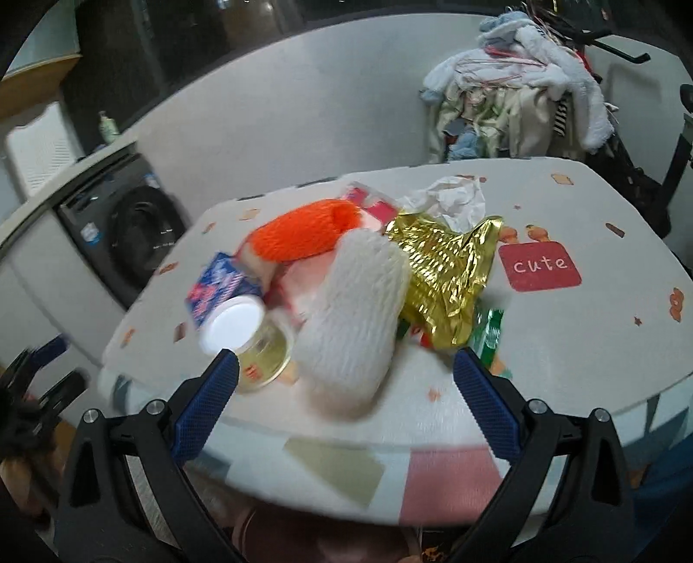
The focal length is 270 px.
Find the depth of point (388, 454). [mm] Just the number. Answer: 165
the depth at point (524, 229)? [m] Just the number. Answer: 0.288
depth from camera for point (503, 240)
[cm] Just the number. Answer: 28.6
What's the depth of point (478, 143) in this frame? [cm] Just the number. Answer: 69.5
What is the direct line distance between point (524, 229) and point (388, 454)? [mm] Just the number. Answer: 305
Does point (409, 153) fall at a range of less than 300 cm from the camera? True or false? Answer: True
